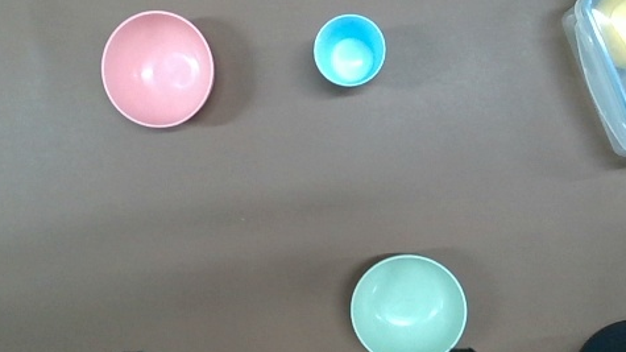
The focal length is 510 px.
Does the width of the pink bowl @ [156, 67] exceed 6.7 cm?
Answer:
yes
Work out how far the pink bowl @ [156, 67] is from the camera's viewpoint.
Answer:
I'd estimate 62.8 cm.
